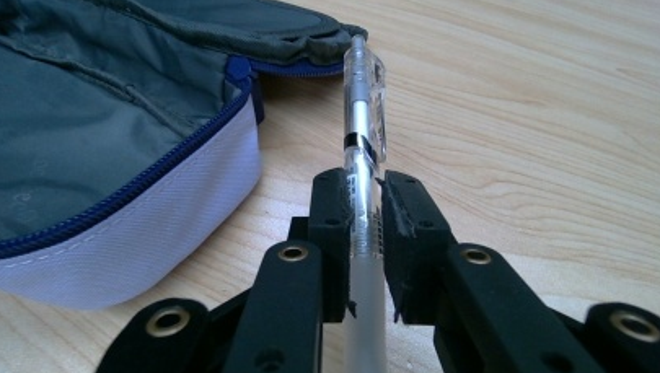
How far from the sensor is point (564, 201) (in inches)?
6.57

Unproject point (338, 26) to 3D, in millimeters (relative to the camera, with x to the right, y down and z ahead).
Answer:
(5, -89, 197)

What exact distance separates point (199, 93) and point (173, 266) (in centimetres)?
8.8

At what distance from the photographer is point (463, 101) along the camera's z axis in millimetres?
205

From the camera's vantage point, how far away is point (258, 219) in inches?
6.12

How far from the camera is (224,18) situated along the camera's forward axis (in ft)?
0.602

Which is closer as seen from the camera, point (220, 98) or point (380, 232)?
point (380, 232)

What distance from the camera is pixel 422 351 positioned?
126 mm

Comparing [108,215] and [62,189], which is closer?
[108,215]

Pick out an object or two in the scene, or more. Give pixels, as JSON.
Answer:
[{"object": "clear pen", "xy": [364, 149]}]

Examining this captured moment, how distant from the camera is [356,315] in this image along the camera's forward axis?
0.087 meters

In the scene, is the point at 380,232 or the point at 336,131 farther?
the point at 336,131

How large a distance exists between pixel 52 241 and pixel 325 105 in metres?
0.140

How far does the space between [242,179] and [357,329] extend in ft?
0.281

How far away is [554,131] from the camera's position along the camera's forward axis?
0.636 ft

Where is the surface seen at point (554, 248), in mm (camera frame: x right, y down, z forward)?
(98, 27, 152)

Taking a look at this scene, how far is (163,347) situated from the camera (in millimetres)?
52

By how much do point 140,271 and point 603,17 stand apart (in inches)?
13.72
